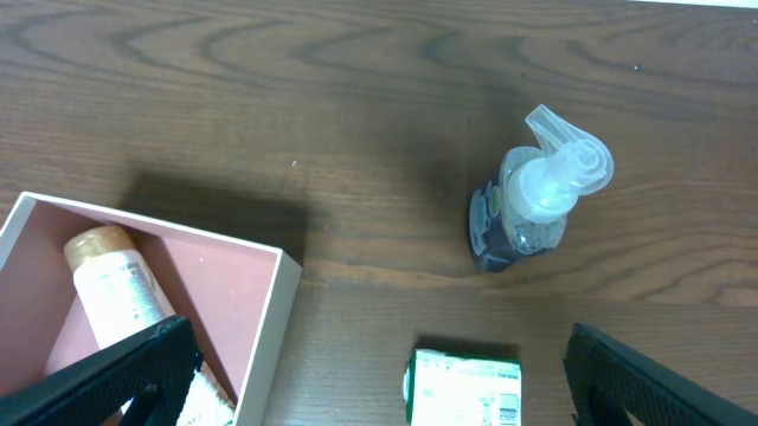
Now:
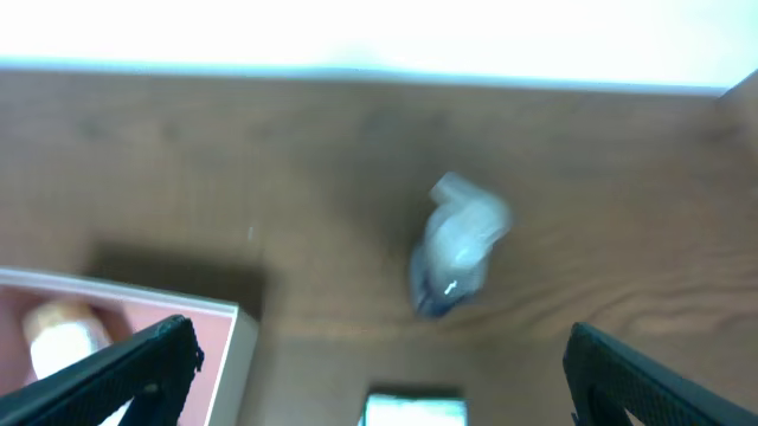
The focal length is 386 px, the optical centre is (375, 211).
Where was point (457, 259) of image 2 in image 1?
[535, 211]
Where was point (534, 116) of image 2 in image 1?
[626, 44]
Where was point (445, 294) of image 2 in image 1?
[516, 247]
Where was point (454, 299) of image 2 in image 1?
[526, 253]
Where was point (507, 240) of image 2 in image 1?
hidden
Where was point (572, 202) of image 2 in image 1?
[663, 150]
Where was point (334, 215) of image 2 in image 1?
[385, 152]
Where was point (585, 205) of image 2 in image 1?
[679, 154]
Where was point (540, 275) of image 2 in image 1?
[617, 232]
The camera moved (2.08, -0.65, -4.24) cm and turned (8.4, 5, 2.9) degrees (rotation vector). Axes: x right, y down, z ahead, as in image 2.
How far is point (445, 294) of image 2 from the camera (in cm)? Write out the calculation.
In image 1: (516, 247)
Lens distortion: small
Without the rotation = (516, 247) rotated by (-8.4, -5, -2.9) degrees = (485, 297)
Shift in x = 485 - 445 = 40 px
Pixels from centre = 485 - 375 = 110 px
Depth = (focal length × move right - pixels from centre × move ahead) / shift = (386 × 2.08 - 110 × (-4.24)) / 40 = (802.88 - (-466.4)) / 40 = 1269.28 / 40 = 31.7 cm
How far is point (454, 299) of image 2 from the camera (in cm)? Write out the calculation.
In image 1: (526, 253)
Lens distortion: small
Without the rotation = (526, 253) rotated by (-8.4, -5, -2.9) degrees = (495, 303)
Shift in x = 495 - 454 = 41 px
Pixels from centre = 495 - 375 = 120 px
Depth = (focal length × move right - pixels from centre × move ahead) / shift = (386 × 2.08 - 120 × (-4.24)) / 41 = (802.88 - (-508.8)) / 41 = 1311.68 / 41 = 32.0 cm
